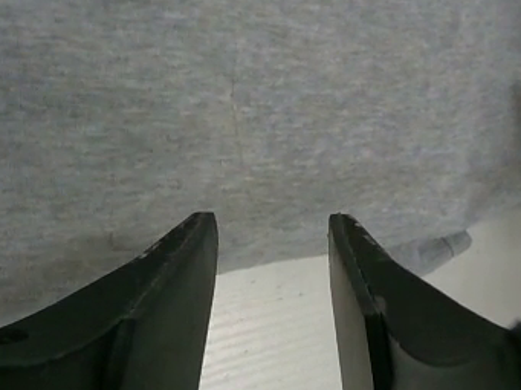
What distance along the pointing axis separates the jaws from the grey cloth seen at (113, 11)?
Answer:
7.0 cm
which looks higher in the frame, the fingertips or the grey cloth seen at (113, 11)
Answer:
The grey cloth seen at (113, 11)
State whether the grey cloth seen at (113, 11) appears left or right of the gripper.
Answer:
Left
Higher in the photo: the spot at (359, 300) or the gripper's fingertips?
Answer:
The gripper's fingertips
